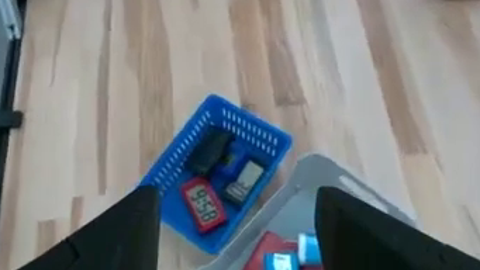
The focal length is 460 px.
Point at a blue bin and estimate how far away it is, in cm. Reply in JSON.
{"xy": [262, 138], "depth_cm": 52.6}
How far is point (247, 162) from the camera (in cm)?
54.3
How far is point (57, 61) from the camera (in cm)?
67.4
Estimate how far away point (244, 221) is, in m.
0.52
